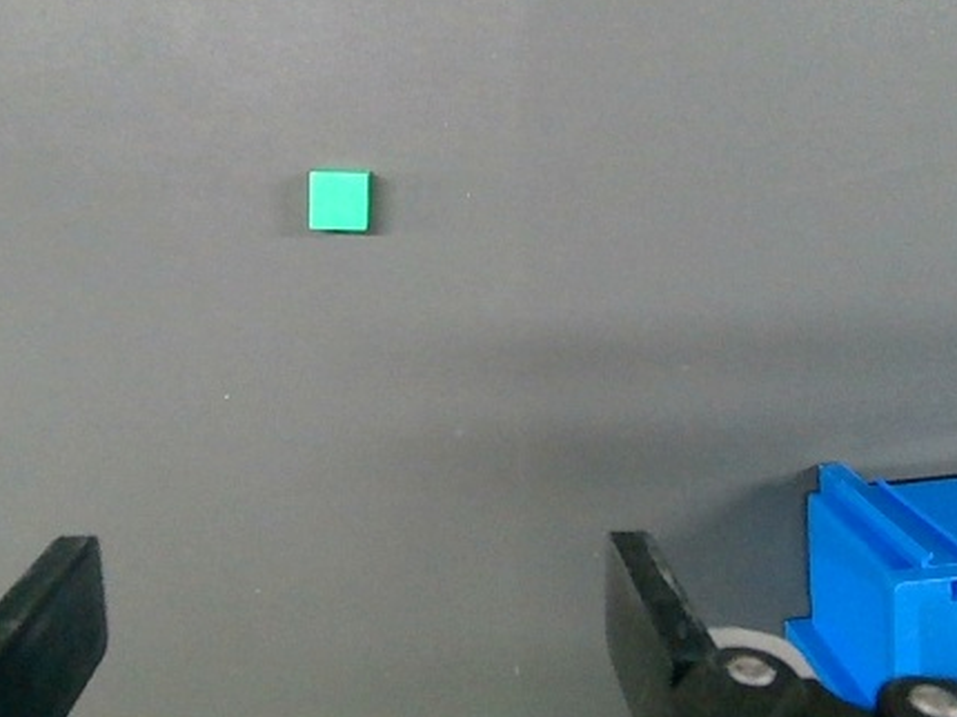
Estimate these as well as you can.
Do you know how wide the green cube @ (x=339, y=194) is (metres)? Probably around 0.037 m.
